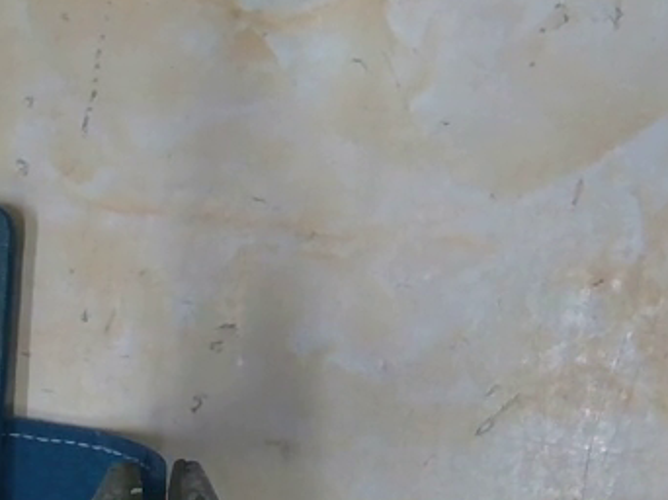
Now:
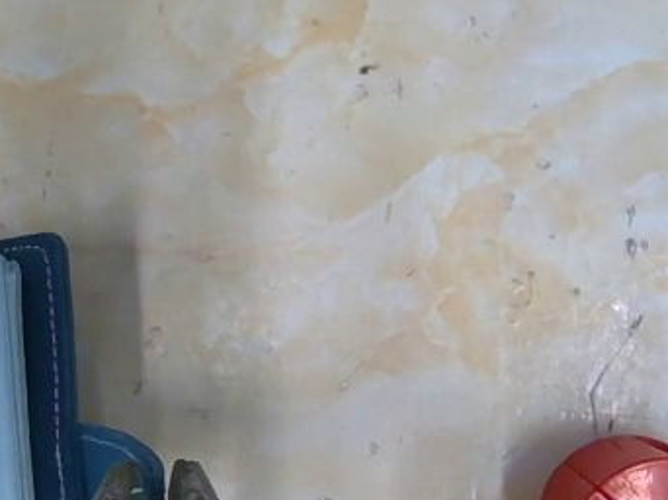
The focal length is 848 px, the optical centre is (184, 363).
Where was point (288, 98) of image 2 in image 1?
[450, 14]
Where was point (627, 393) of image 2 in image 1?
out of view
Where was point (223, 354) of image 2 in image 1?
[320, 369]
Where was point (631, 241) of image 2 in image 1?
out of view
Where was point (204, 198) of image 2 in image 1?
[313, 149]
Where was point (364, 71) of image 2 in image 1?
out of view
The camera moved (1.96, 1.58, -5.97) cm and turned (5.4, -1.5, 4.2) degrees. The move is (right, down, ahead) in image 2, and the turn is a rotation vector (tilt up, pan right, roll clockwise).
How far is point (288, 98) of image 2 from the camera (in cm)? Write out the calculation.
In image 1: (450, 14)
Lens distortion: small
With the camera's turn undone = (450, 14) rotated by (-5.4, 1.5, -4.2) degrees = (442, 83)
Parallax in x = 442 - 288 = 154 px
Pixels from centre = 442 - 184 = 258 px
Depth = (focal length · move right - pixels from centre · move ahead) / parallax = (848 · 1.96 - 258 · (-5.97)) / 154 = (1662.08 - (-1540.26)) / 154 = 3202.34 / 154 = 20.8 cm
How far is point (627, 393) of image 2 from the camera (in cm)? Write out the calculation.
In image 1: out of view, so can't triangulate
Estimated depth ≈ 19.3 cm
